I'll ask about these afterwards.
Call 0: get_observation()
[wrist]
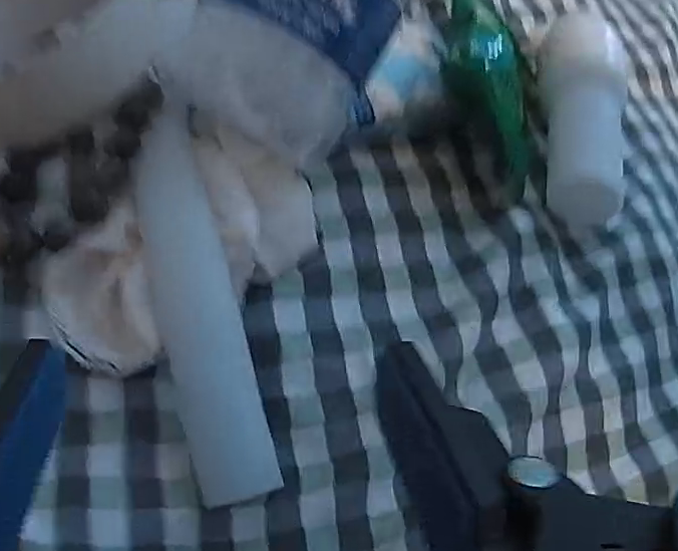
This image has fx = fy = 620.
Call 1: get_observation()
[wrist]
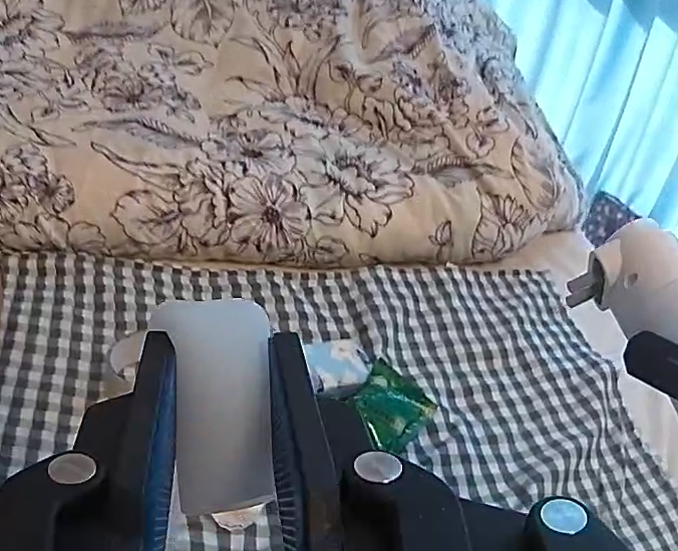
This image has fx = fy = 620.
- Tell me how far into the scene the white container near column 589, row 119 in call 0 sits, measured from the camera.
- 231 millimetres
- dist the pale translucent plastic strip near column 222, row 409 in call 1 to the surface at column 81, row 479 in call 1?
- 43 millimetres
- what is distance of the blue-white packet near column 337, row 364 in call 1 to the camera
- 522 millimetres
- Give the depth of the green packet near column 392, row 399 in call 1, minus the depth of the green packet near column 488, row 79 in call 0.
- 283 millimetres
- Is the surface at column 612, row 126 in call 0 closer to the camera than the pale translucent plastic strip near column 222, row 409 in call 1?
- No
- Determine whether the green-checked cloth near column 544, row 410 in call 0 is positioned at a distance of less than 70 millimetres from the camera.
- No
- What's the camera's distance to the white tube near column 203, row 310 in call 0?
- 161 millimetres
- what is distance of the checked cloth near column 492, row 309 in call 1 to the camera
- 653 millimetres
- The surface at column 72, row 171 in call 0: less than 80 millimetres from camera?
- No
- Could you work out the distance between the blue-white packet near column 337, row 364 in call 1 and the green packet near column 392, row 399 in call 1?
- 58 millimetres
